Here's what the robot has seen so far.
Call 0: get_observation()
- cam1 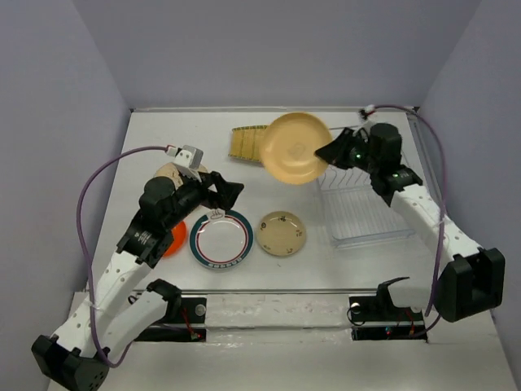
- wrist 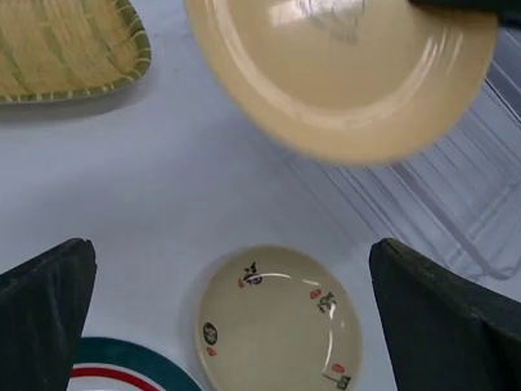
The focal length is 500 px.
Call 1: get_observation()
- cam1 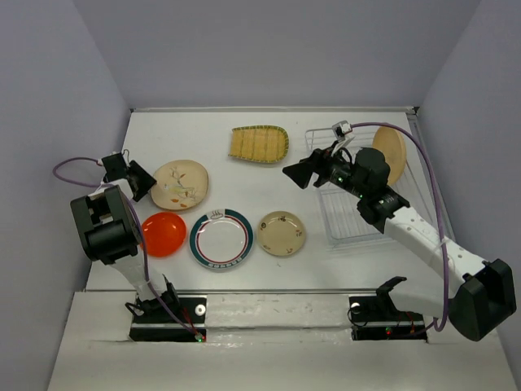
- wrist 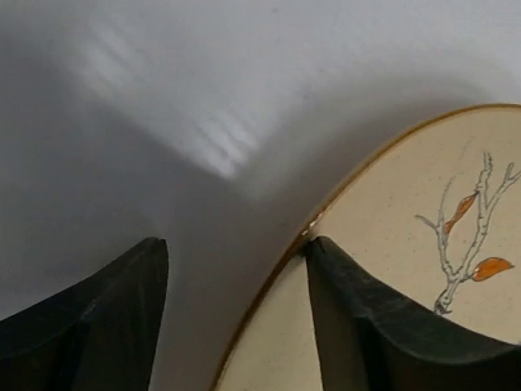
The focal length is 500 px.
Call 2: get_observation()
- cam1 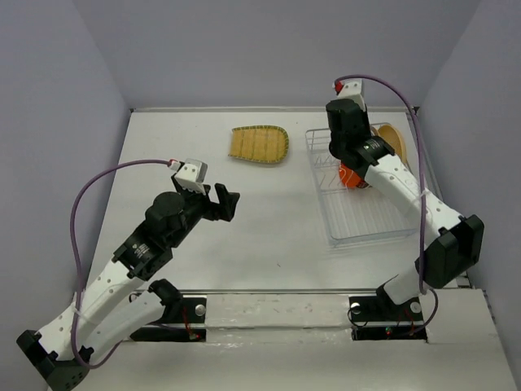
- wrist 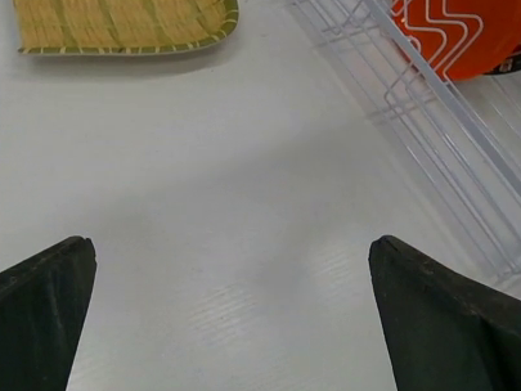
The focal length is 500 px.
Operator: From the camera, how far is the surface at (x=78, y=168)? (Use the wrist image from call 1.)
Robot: 5.2 inches
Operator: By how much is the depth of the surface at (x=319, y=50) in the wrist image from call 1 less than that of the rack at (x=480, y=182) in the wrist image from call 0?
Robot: 18.9 inches
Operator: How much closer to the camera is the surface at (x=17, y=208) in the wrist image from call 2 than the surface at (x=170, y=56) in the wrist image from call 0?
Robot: 5.8 inches
